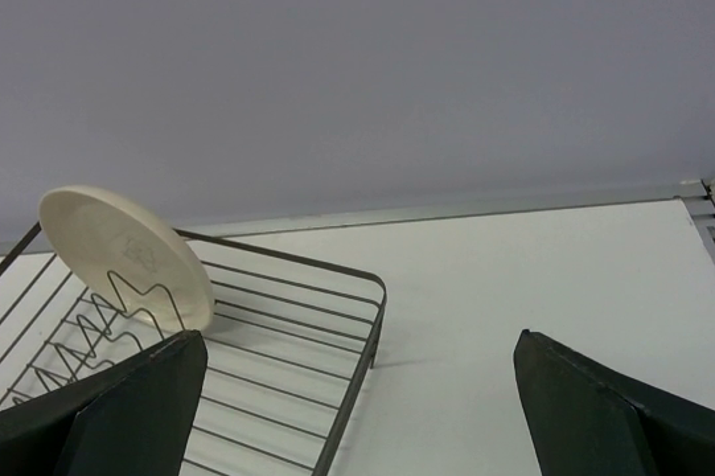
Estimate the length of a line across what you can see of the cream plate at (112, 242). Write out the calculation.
Actual size ≈ 18.9 cm
Edges: (43, 197), (211, 313)
Size in the image = √((211 - 43)² + (313 - 197)²) = 204 px
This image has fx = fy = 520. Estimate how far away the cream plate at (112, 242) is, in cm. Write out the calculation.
Depth = focal length · actual size / size in the image = 520 · 18.9 / 204 = 48.2 cm
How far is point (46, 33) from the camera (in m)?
0.477
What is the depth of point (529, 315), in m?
0.543
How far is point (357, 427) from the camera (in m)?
0.496
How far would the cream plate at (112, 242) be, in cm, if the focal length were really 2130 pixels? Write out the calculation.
Depth = focal length · actual size / size in the image = 2130 · 18.9 / 204 = 197.3 cm
